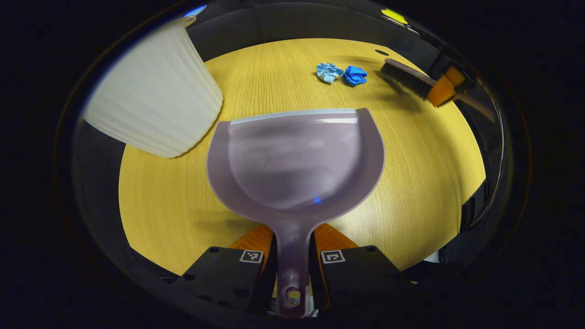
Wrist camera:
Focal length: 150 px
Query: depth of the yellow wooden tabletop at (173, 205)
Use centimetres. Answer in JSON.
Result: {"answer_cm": 16.1}
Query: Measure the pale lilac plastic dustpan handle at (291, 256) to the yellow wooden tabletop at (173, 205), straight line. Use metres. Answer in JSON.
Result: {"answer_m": 0.192}
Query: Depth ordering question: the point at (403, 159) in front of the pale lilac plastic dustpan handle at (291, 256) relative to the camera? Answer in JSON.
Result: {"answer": false}
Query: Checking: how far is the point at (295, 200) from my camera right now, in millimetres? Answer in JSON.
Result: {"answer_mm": 145}
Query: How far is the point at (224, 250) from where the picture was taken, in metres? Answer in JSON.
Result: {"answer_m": 0.071}
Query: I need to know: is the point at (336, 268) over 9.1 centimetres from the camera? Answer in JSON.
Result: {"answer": false}
